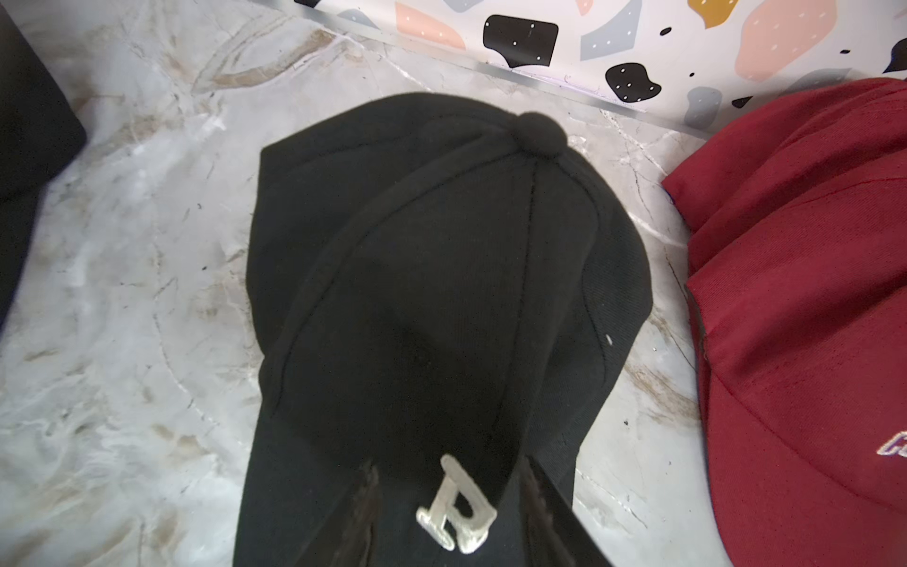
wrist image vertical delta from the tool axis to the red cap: up: 0.06 m
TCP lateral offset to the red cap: right: 0.18 m
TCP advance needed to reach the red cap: 0.11 m
